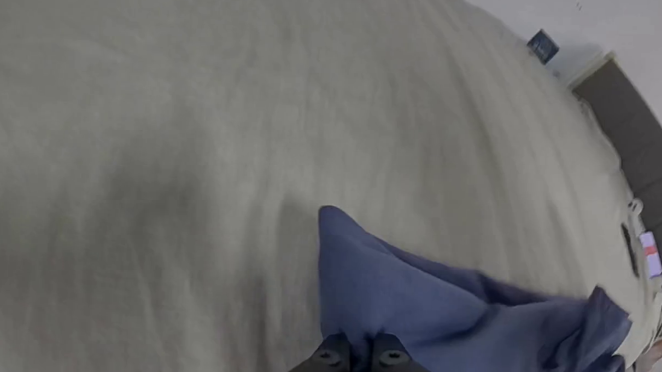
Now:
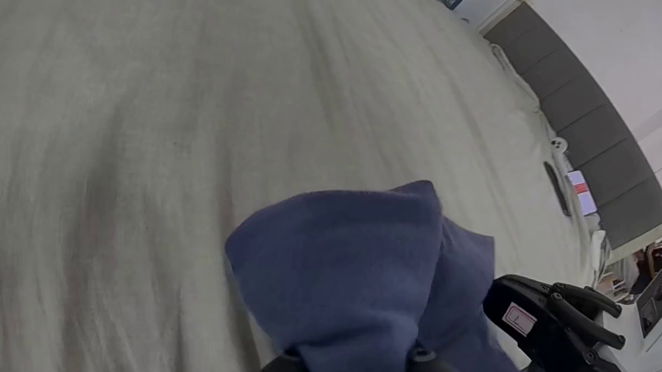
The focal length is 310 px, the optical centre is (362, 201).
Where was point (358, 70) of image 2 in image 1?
[503, 148]
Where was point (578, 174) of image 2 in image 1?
[649, 236]
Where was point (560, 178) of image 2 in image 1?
[632, 239]
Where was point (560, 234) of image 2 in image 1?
[628, 293]
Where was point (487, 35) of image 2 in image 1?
[576, 90]
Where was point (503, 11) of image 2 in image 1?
[591, 67]
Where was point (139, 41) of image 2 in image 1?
[377, 118]
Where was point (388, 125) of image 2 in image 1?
[524, 198]
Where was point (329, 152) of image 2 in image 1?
[497, 222]
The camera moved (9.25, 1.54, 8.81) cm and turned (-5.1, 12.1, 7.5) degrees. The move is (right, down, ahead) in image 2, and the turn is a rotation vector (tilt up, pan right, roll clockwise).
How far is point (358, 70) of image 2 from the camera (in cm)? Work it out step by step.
Same point in image 1: (503, 148)
Lens distortion: too large to triangulate
Estimated depth ≈ 30.2 cm
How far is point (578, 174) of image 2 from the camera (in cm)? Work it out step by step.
Same point in image 1: (649, 236)
Lens distortion: too large to triangulate
Estimated depth ≈ 91.8 cm
